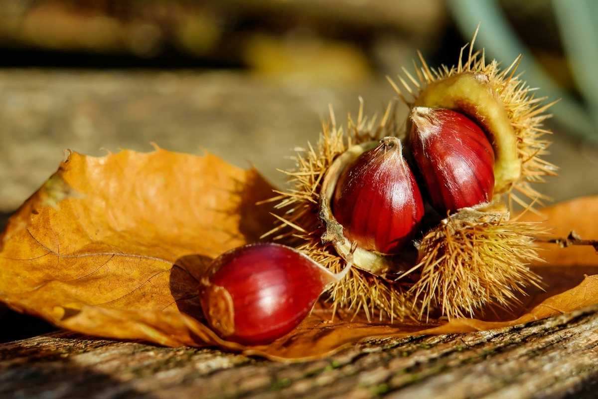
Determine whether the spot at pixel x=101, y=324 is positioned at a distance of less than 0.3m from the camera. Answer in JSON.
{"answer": true}

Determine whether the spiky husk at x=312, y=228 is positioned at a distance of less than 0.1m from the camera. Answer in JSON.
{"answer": false}

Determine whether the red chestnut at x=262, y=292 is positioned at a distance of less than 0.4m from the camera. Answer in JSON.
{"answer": true}

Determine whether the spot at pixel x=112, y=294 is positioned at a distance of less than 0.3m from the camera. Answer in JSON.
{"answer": true}

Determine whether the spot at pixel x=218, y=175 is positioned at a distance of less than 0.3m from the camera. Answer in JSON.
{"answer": true}

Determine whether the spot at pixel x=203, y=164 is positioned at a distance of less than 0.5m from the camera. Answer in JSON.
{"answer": true}

